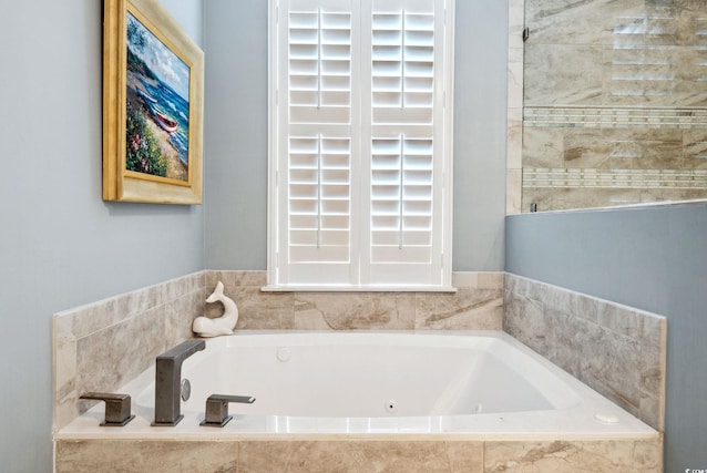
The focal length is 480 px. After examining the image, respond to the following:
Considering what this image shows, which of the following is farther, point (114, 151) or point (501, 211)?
point (501, 211)

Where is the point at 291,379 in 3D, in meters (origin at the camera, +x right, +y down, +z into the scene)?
(-0.29, 0.67, 2.25)

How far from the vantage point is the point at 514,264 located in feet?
7.85

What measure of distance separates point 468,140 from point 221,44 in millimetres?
1373

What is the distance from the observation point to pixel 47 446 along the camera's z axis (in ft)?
3.93

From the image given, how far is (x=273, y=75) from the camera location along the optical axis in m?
2.47

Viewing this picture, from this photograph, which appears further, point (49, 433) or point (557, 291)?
point (557, 291)

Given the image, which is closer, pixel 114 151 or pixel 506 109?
pixel 114 151

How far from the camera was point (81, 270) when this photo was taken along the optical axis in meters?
1.38

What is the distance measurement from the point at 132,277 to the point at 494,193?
1776 mm

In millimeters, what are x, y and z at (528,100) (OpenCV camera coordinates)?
(905, -707, 2501)

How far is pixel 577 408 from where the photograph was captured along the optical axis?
4.69 ft

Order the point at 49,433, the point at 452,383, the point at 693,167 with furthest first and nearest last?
1. the point at 452,383
2. the point at 693,167
3. the point at 49,433

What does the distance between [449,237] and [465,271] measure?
0.21 m

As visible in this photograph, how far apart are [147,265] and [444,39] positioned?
181 cm

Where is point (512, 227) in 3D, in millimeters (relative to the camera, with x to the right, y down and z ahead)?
(803, -45, 2434)

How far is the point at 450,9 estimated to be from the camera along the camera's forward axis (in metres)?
2.49

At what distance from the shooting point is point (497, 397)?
76.5 inches

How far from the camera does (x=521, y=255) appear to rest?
230 centimetres

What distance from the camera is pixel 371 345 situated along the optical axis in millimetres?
2316

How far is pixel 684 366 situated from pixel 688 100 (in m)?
1.30

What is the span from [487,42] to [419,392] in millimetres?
1804

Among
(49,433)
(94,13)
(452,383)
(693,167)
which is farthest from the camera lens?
(452,383)
